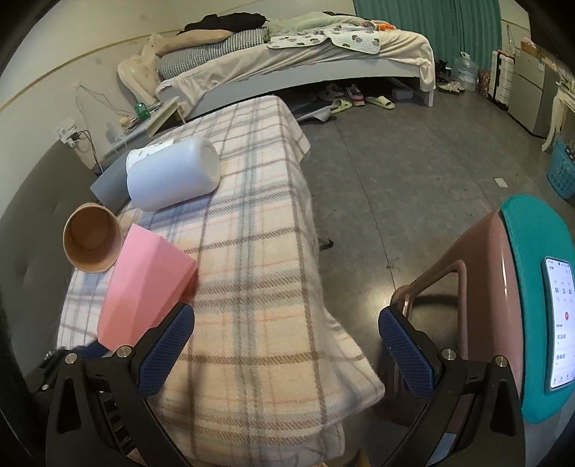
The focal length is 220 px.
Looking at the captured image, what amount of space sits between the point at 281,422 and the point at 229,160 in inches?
11.48

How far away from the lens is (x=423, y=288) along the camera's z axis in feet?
1.264

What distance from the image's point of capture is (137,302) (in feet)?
0.419

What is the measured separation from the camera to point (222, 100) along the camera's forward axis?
4.026 feet

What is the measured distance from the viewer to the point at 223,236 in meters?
0.199

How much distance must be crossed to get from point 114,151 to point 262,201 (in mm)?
1248

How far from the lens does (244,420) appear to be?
10.6cm

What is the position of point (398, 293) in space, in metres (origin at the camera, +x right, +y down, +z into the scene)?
(0.318, 0.149, 0.573)

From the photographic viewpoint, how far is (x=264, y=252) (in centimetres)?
17.8

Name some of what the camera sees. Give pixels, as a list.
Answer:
- stool (484, 287)

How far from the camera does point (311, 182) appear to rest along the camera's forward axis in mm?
968

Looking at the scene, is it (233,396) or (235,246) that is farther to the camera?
(235,246)

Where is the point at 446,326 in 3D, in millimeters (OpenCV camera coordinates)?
(490, 262, 518)

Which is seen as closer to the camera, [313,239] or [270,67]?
[313,239]

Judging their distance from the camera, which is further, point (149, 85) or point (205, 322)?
point (149, 85)

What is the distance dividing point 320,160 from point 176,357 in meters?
1.086

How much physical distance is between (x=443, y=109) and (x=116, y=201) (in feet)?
6.531

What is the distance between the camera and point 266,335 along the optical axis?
139 mm
